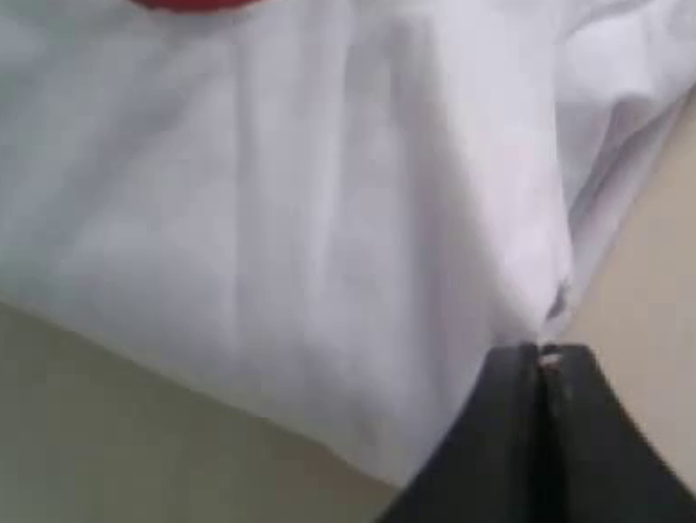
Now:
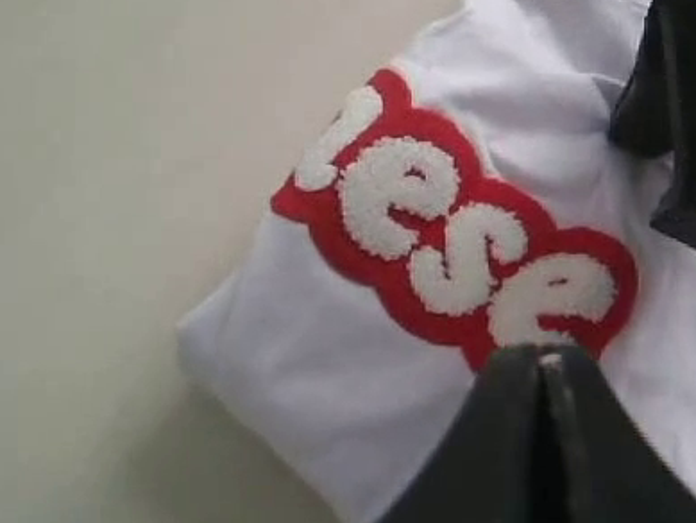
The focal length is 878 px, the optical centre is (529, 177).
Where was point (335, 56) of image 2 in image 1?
out of view
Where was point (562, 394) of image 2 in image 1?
on the gripper
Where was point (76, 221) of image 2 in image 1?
out of view
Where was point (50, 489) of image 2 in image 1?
out of view
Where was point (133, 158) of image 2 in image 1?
out of view
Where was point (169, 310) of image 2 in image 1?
out of view
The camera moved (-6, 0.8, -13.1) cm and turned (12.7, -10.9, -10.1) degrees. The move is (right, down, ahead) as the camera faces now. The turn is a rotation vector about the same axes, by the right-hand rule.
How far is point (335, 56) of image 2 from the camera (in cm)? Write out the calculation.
Match in image 1: out of view, so can't triangulate
Depth by eye ≈ 39.2 cm
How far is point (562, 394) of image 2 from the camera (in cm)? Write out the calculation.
Match in image 1: it moves with the camera, so can't triangulate
Depth by eye ≈ 10.0 cm
